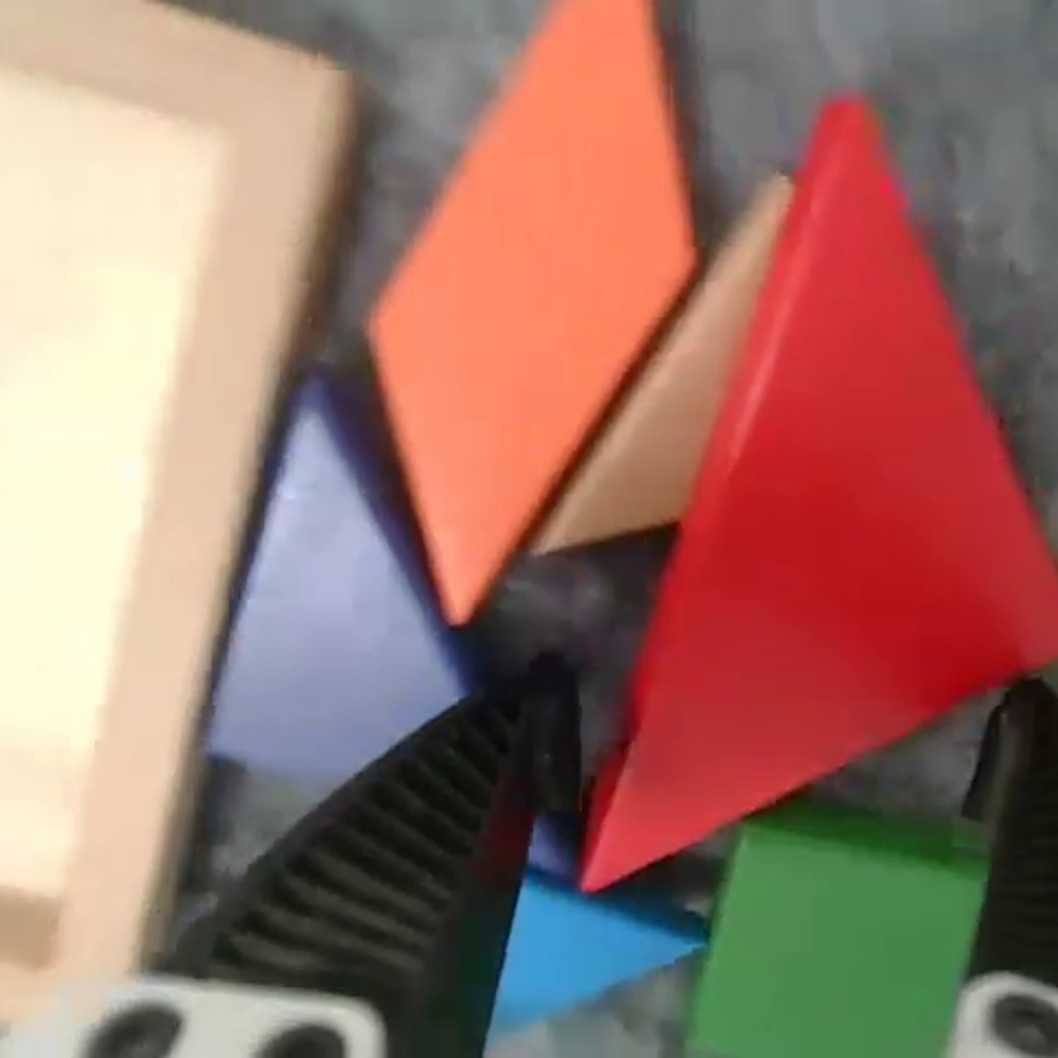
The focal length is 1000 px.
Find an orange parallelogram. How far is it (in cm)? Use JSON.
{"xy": [543, 300], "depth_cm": 10.5}
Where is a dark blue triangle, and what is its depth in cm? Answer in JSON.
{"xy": [325, 631], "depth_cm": 11.6}
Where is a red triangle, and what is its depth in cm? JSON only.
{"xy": [836, 483], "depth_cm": 10.2}
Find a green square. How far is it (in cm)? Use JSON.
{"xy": [836, 937], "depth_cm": 12.5}
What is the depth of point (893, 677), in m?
0.115
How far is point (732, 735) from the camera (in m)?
0.116
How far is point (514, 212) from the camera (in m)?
0.103
